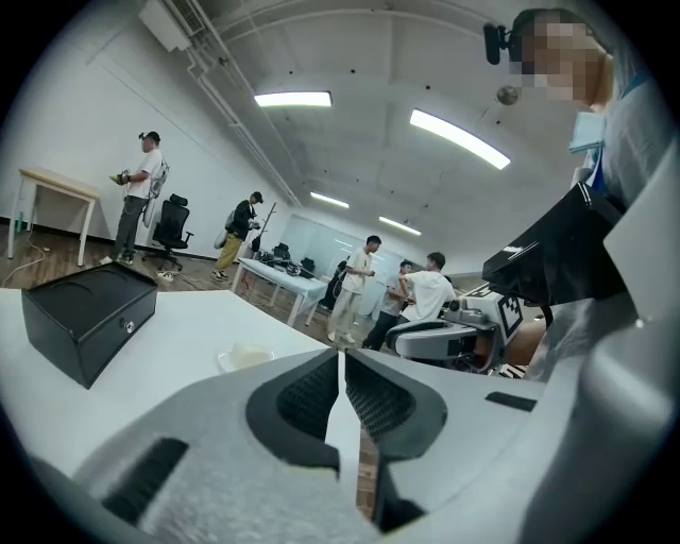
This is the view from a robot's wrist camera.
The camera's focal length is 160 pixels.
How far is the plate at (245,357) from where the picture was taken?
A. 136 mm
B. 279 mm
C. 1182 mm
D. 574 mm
B
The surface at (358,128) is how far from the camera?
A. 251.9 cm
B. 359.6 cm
A
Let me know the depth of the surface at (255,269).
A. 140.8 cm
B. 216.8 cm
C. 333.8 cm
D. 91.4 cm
A
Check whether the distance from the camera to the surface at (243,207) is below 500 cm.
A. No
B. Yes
B
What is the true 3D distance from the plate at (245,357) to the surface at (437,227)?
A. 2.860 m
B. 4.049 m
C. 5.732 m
C
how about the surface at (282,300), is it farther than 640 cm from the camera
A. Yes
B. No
B
